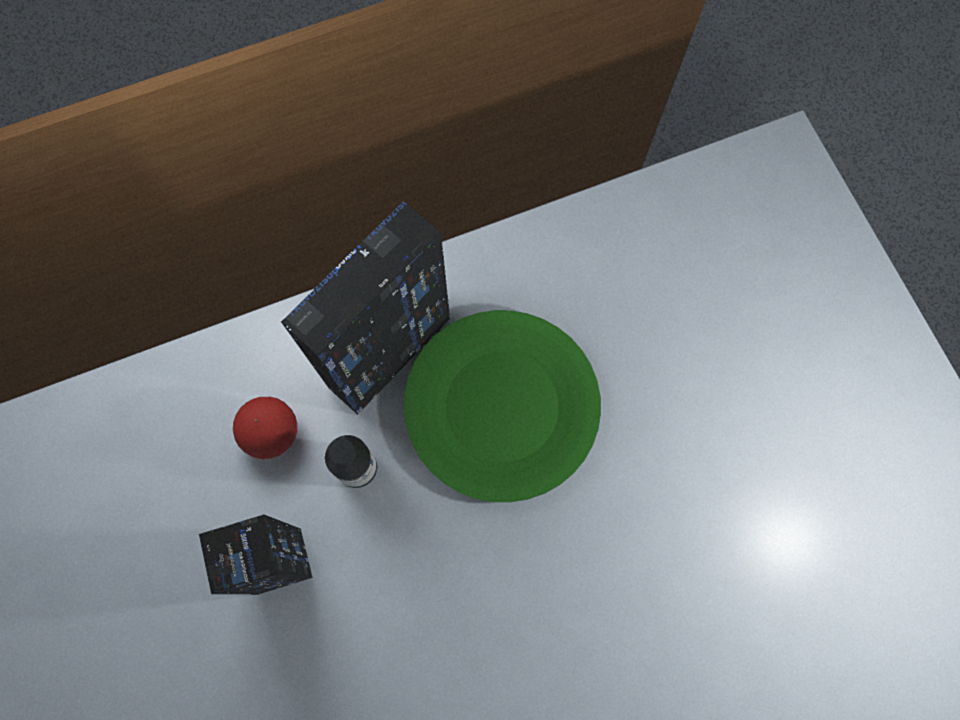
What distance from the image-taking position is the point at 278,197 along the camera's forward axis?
4.930ft

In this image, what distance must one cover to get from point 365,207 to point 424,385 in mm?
650

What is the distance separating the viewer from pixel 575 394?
1.13m

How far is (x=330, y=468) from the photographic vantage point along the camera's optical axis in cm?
101.9

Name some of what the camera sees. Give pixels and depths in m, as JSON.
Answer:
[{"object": "box", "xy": [254, 556], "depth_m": 0.891}, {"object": "plate", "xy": [502, 406], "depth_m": 1.135}]

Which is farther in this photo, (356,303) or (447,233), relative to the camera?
(447,233)

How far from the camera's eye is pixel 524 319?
115.4cm

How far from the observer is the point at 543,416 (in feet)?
3.71

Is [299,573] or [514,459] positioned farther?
[514,459]

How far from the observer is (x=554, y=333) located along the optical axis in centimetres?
114.9

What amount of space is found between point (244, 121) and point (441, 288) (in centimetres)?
47.7

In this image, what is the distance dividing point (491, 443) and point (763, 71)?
1.68 meters

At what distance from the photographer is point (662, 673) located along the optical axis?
1042 millimetres

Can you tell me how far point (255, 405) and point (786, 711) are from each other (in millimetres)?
777

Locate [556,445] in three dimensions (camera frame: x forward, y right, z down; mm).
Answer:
(1115, 104, 116)

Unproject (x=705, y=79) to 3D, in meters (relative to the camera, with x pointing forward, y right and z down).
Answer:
(2.281, 0.627, -0.779)

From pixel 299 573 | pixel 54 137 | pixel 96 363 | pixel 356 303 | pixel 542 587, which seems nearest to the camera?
pixel 356 303

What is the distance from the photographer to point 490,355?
3.789ft
